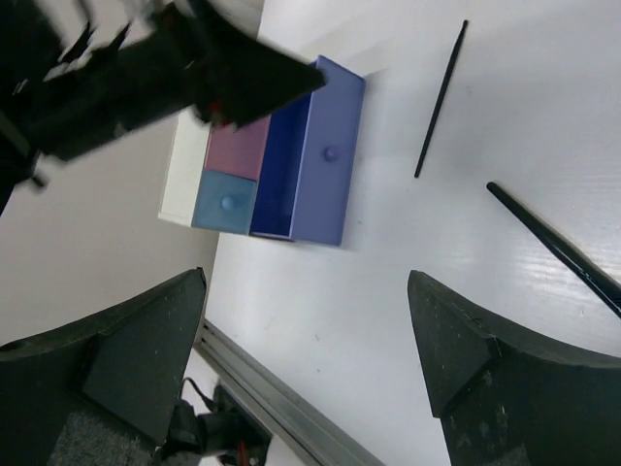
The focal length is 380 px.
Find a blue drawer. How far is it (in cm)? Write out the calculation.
Position in the image: (301, 206)
Opposite edges: (295, 240), (323, 57)
Span in pixels = √((323 − 295)² + (240 − 57)²) = 185 px
True span ≈ 22.4 cm
Depth = focal length × true span ÷ span in pixels = 380 × 22.4 ÷ 185 = 46.0 cm
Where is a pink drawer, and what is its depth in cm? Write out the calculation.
Position in the image: (236, 150)
Opposite edges: (209, 138), (264, 149)
Span in pixels = √((264 − 209)² + (149 − 138)²) = 56 px
True span ≈ 7.4 cm
Depth = focal length × true span ÷ span in pixels = 380 × 7.4 ÷ 56 = 50.2 cm
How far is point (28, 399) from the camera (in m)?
0.061
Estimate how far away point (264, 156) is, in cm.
52.9
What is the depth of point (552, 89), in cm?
30.5
